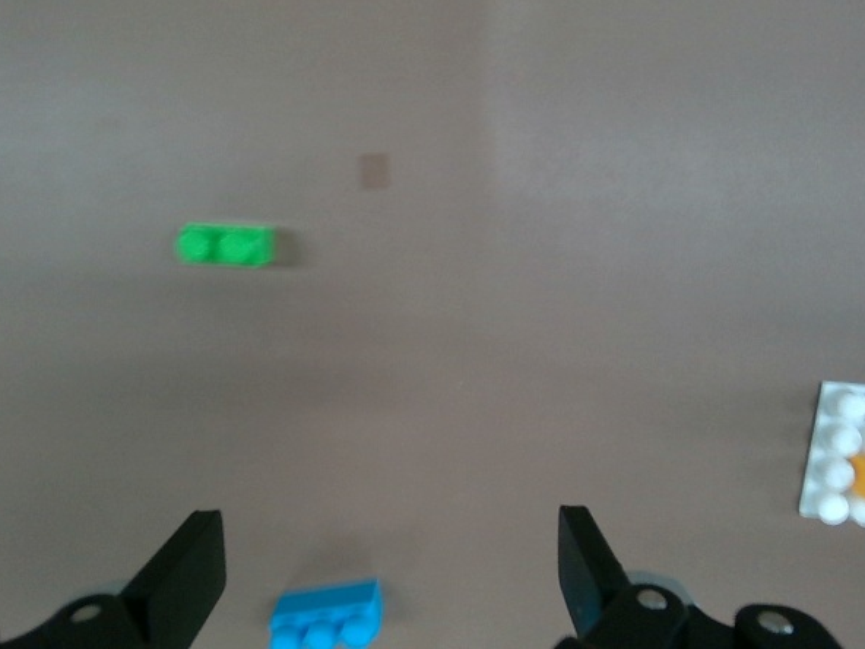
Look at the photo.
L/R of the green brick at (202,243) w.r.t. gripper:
left
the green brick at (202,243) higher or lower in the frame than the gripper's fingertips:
higher
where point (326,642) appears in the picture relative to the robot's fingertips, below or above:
below
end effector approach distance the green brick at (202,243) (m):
0.292
